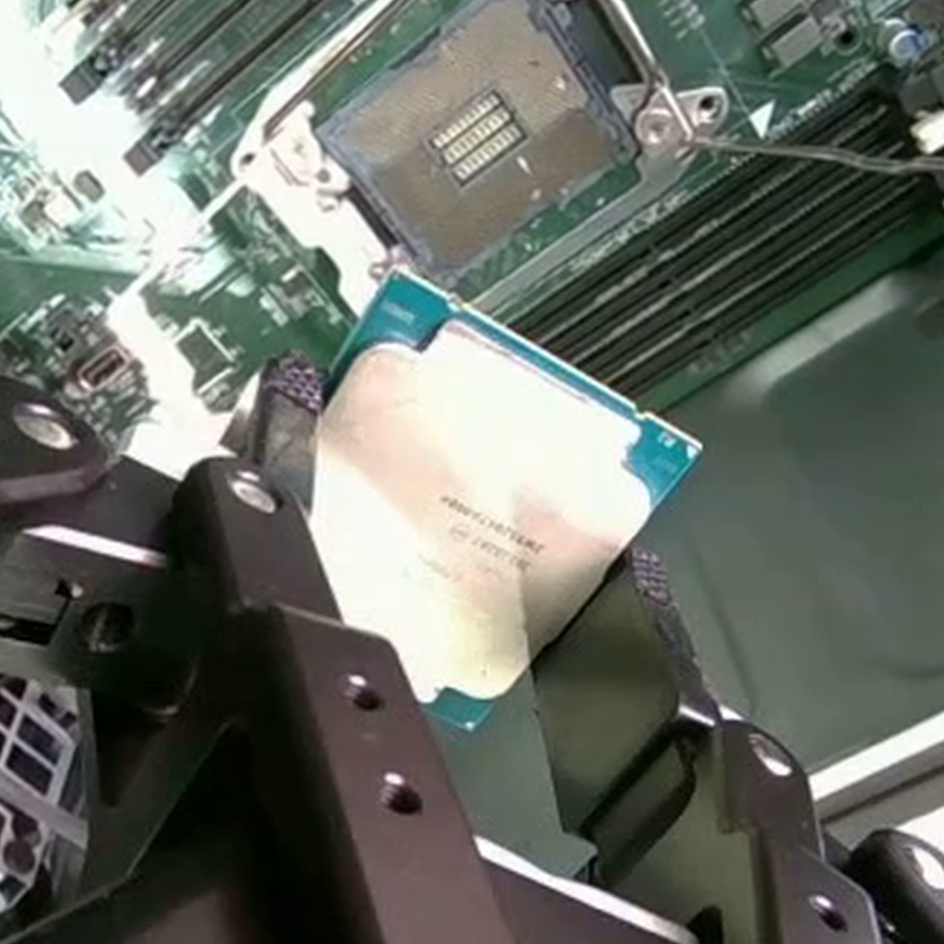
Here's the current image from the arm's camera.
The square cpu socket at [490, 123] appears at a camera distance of 27.0 cm.
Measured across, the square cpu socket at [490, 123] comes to 5.8 cm.
